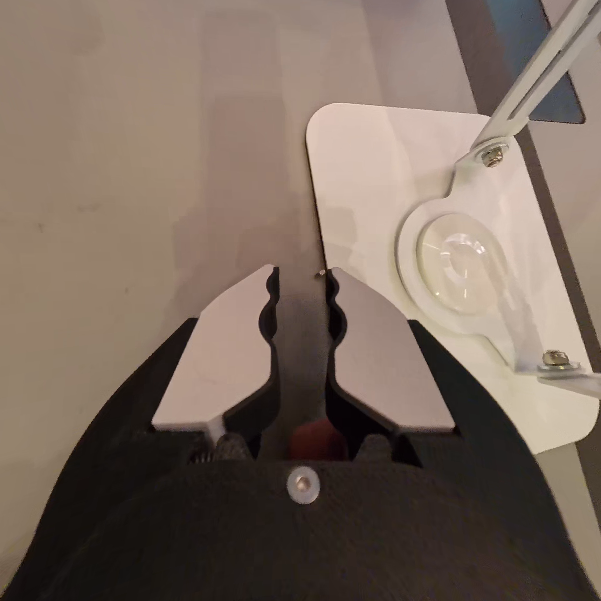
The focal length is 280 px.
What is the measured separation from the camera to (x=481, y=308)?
0.164 m

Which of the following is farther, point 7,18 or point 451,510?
point 7,18

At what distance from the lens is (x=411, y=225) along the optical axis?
0.167 metres

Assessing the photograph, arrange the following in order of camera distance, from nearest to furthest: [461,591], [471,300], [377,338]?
[461,591] < [377,338] < [471,300]

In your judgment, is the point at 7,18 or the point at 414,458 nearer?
the point at 414,458

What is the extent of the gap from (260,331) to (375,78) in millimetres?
208

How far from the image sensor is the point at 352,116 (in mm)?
177

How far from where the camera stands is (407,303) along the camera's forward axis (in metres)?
0.163

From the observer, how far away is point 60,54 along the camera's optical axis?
0.474 feet

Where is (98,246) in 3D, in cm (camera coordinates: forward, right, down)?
(13.5, -9.6, -2.7)

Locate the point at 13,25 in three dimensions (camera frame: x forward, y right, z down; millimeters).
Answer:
(141, -149, -144)

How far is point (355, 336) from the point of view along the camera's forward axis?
3.49 inches

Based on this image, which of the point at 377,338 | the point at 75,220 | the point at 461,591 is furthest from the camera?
the point at 75,220

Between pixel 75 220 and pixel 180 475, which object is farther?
pixel 75 220

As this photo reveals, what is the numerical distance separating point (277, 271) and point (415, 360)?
0.066 m

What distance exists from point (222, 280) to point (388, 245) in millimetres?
98

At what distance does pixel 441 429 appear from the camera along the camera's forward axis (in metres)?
0.064

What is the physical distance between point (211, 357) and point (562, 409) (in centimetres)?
21.3

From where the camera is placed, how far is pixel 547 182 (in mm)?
213

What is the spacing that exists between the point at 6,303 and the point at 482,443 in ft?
0.585

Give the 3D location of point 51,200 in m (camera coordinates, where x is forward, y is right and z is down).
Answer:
(0.133, -0.118, -0.048)

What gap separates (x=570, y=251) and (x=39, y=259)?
328mm

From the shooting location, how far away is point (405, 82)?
0.198 metres
